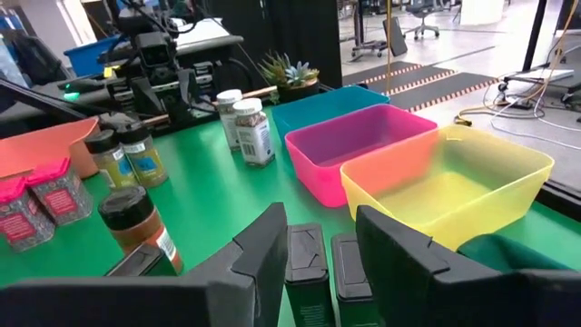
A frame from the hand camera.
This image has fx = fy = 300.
Between pixel 516,233 and pixel 192,79, the nearer to the camera turns out to be pixel 516,233.
Pixel 187,213 appears at a camera distance of 42.4 cm.
From the lens, pixel 97,96 is about 94.2 cm away.
The image puts pixel 234,193 at a depth of 45.0 cm.
The estimated distance from pixel 310,299 to pixel 187,213 is 27.7 cm.
Of pixel 310,299 and pixel 471,29, the camera is closer to pixel 310,299.
The distance of pixel 234,193 from pixel 516,233 is about 35.4 cm.
The estimated distance from pixel 192,79 to pixel 97,96 is 61.3 cm.
